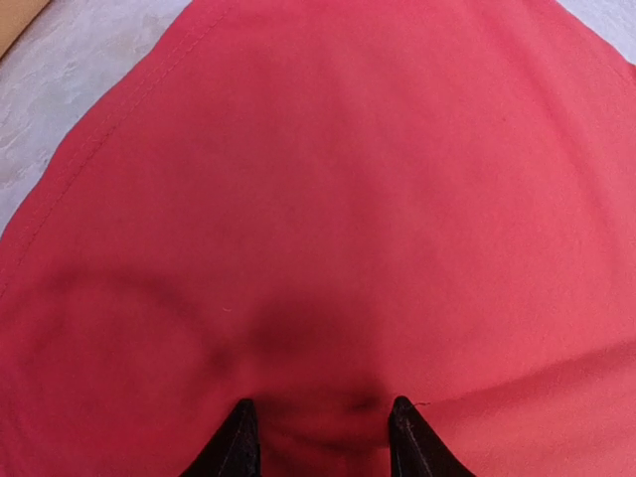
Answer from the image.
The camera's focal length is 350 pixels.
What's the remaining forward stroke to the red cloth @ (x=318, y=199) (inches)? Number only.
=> 1.7
